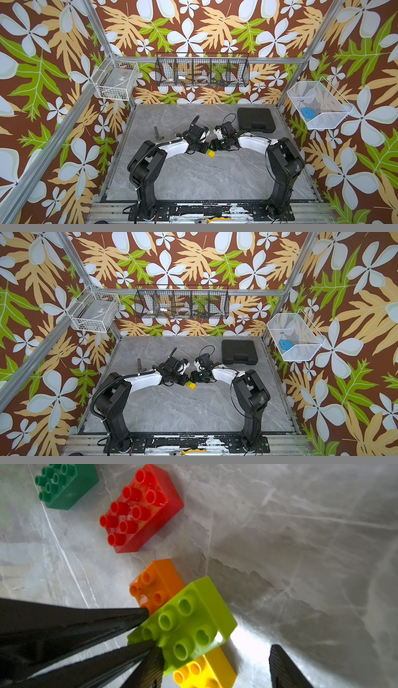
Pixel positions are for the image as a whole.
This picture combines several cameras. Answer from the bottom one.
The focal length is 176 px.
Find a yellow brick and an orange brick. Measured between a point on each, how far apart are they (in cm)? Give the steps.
Yellow brick: pixel (207, 685), depth ≈ 11.0 cm
Orange brick: pixel (158, 577), depth ≈ 12.4 cm
Difference across the image ≈ 7.1 cm
Depth difference = 12.4 − 11.0 = 1.4 cm
Total distance = √(difference across the image² + depth difference²) = √(7.1² + 1.4²) = 7.2 cm
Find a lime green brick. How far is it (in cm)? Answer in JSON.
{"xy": [193, 618], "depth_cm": 9.1}
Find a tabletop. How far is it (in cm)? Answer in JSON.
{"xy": [315, 536], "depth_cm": 9.8}
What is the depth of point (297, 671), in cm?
7.6
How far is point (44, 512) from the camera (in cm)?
22.2
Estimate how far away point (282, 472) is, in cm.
10.2
